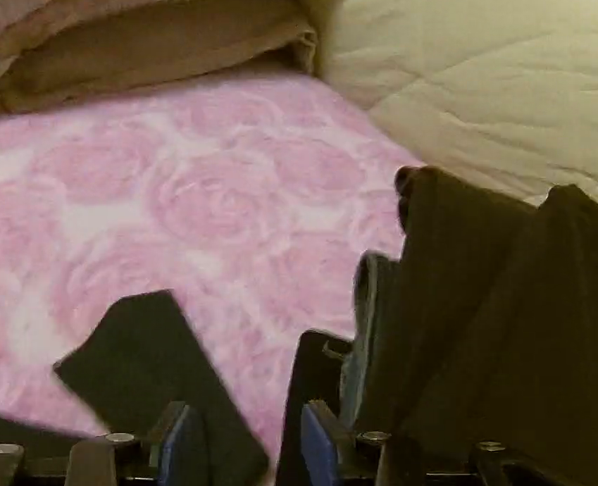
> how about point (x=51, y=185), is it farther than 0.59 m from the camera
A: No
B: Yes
A
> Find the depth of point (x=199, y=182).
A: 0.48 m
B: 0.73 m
A
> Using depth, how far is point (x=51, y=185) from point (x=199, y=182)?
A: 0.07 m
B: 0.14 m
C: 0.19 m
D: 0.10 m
B
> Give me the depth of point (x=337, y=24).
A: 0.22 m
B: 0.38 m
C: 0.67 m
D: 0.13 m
C
